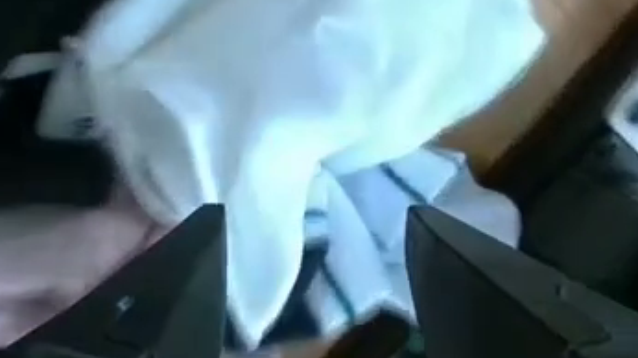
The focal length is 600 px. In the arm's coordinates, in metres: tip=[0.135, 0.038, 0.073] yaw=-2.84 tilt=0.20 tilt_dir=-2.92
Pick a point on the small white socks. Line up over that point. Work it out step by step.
Small white socks: pixel (299, 35)
Going straight down, the gripper lands at: (282, 141)
Gap right in the picture ≈ 0.007 m
Gap up in the picture ≈ 0.024 m
Picture right, in the arm's axes = (cos(yaw), sin(yaw)) = (cos(-2.84), sin(-2.84)) = (-0.955, -0.297)
Picture up, in the arm's axes = (-sin(yaw), cos(yaw)) = (0.297, -0.955)
Move = gap right × picture right + gap up × picture up = 0.007 × (-0.955, -0.297) + 0.024 × (0.297, -0.955) = (0.000, -0.025) m
New position = tip + move = (0.135, 0.038) + (0.000, -0.025) = (0.135, 0.013) m
Length of the move = √(0.000² + (-0.025)²) = 0.025 m
Lined up before moving (within 0.02 m)? 0.025 ≥ 0.02, so no
